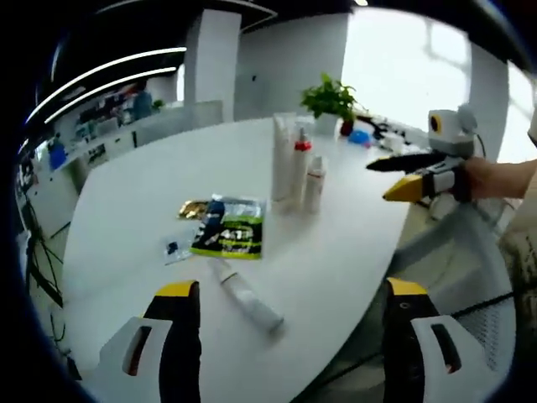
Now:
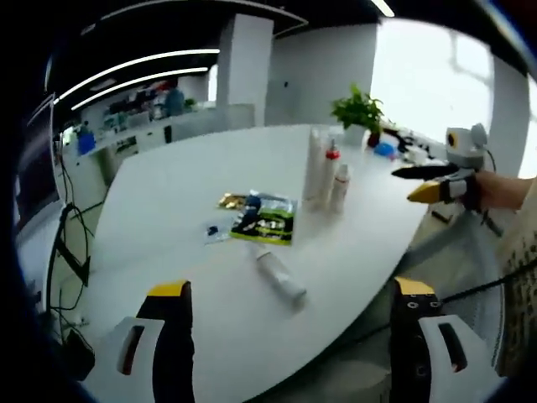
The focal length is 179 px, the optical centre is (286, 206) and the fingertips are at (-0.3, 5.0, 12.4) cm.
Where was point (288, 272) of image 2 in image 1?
[258, 297]
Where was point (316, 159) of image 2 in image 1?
[284, 152]
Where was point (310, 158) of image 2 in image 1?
[277, 151]
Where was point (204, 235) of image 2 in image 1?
[164, 254]
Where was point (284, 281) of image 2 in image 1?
[255, 310]
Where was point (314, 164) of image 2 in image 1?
[281, 159]
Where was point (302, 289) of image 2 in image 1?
[278, 317]
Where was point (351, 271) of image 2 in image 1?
[336, 284]
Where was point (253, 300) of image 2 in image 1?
[224, 330]
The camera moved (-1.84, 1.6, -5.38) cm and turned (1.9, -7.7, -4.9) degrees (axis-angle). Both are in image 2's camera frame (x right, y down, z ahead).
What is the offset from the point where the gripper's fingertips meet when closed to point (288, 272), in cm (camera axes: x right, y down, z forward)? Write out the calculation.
In image 1: (258, 297)
Lens distortion: too large to triangulate
Estimated depth: about 24.1 cm
Right of the camera: about 0.3 cm
Down from the camera: about 9.3 cm
Offset = (right, down, depth) - fingertips = (0.3, 9.3, 24.1) - (-0.3, 5.0, 12.4) = (0.6, 4.3, 11.7) cm
Is that point where the fingertips would close? no
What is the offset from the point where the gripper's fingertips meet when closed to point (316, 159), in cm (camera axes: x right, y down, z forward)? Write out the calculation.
In image 1: (284, 152)
Lens distortion: small
Corrected for the turn = (284, 152) rotated by (-1.9, 7.7, 4.9) degrees = (312, 159)
Disparity in x = 312 - 316 = -4 px, too small to triangulate
Estimated depth: about 33.3 cm
Right of the camera: about 5.9 cm
Down from the camera: about -9.2 cm
Offset = (right, down, depth) - fingertips = (5.9, -9.2, 33.3) - (-0.3, 5.0, 12.4) = (6.2, -14.2, 20.9) cm
Is that point where the fingertips would close? no
